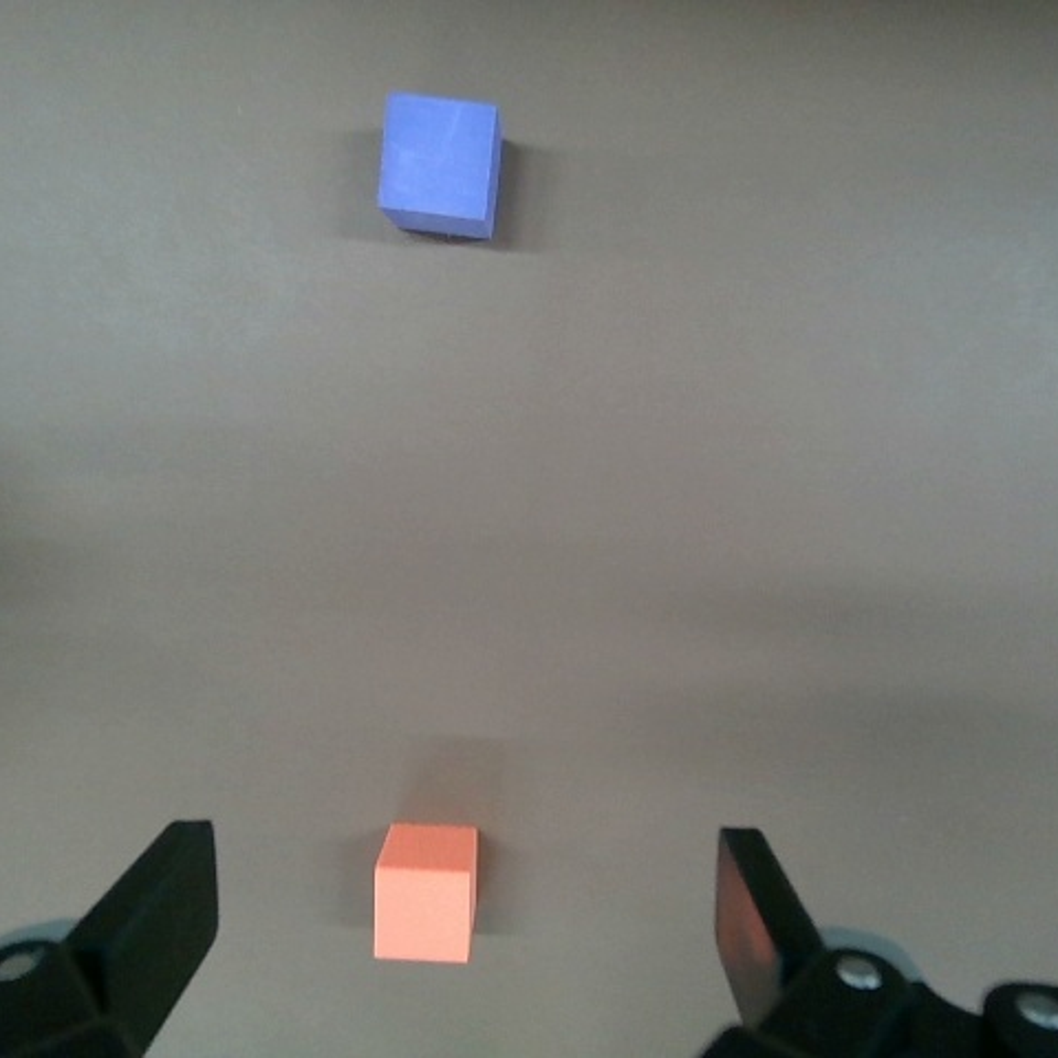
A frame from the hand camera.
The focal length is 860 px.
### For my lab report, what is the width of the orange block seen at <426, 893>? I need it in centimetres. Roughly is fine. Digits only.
6

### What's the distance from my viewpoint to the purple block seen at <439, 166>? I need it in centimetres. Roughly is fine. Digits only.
47

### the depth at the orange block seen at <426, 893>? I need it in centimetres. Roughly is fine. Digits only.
54

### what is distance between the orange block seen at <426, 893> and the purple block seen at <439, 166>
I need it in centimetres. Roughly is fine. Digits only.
43

